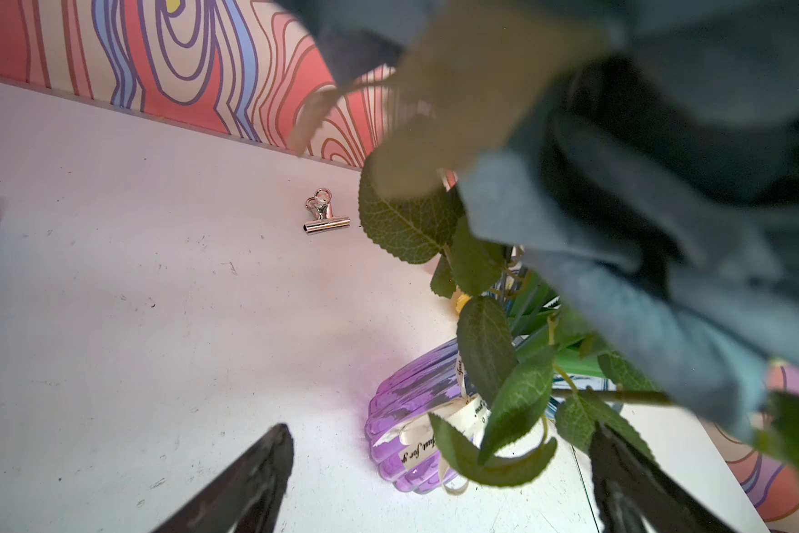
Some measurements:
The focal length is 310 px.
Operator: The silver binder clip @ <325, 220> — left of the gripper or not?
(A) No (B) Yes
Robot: B
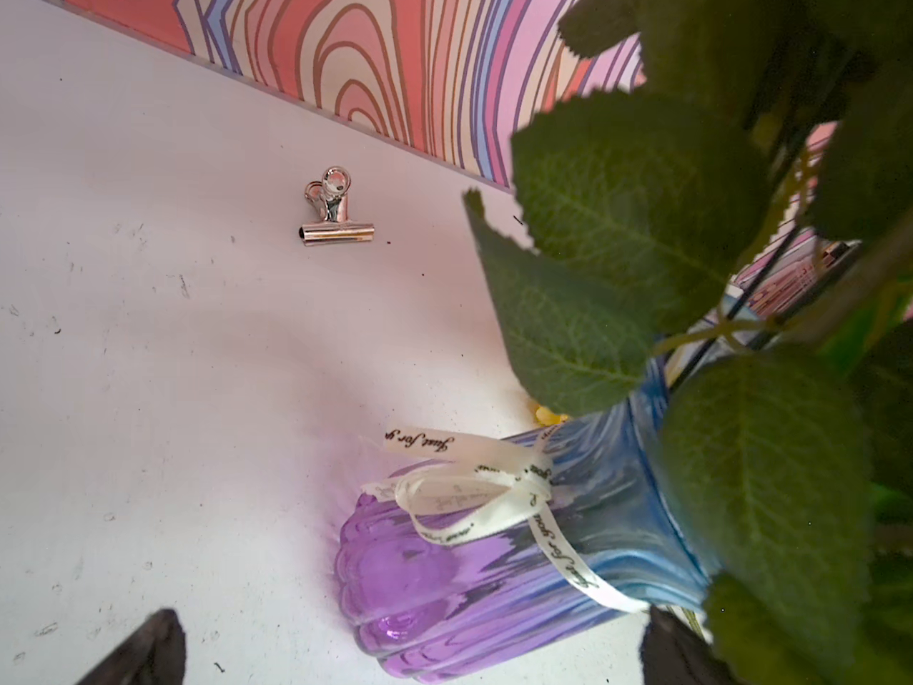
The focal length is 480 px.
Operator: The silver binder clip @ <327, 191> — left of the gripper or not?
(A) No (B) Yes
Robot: B
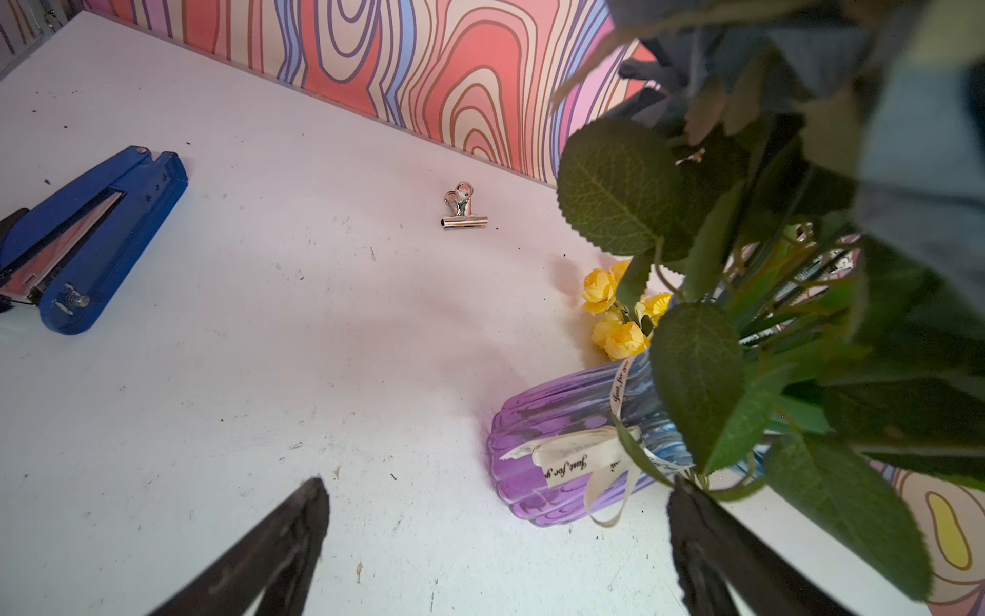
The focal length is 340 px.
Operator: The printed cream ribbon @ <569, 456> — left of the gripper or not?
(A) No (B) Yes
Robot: A
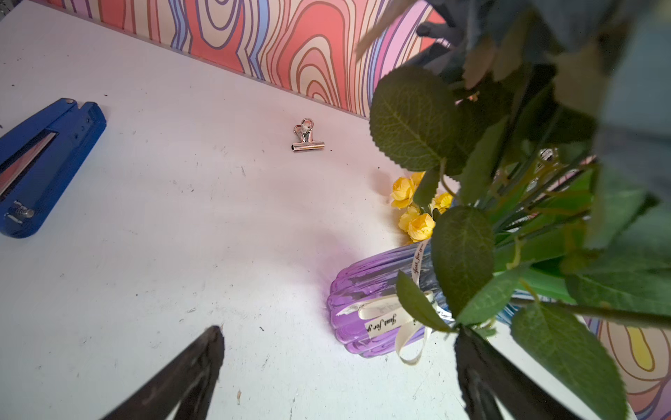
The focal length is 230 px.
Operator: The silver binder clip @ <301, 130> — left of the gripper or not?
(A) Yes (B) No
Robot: A
